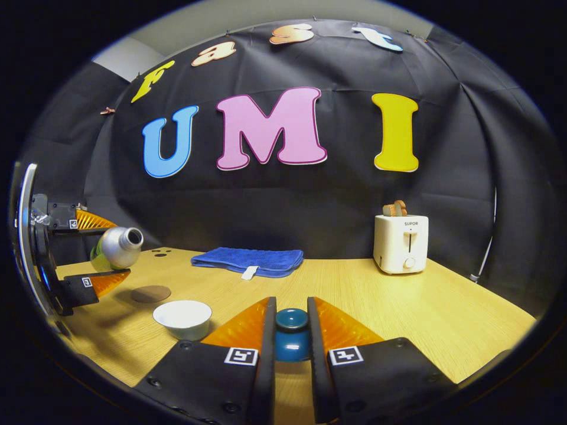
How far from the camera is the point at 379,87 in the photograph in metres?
0.451

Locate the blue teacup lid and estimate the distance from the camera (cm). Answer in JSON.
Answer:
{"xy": [292, 335], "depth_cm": 9.3}

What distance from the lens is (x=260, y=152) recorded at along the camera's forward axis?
0.621 metres

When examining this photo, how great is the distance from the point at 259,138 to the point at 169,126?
463mm

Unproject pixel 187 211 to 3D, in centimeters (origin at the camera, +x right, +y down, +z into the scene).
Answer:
(-40.9, -0.7, 73.5)

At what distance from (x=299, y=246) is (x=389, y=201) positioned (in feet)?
1.188

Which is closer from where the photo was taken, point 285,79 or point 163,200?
point 285,79

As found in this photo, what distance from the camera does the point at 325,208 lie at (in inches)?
24.46

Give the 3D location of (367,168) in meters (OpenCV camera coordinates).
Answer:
(0.265, -0.161, 0.548)

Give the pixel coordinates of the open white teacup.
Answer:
(182, 319)

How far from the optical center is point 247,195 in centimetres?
66.9

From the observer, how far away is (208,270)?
569mm

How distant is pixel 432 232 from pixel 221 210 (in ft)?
2.526

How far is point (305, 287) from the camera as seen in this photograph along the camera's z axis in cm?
41.8

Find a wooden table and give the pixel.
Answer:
(443, 307)

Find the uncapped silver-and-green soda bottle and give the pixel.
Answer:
(116, 247)

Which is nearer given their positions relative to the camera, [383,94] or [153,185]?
[383,94]

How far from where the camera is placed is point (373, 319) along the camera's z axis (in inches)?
9.20

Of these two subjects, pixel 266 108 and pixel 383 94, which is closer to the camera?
pixel 383 94

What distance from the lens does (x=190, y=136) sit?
0.658m

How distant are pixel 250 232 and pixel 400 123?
2.264 feet
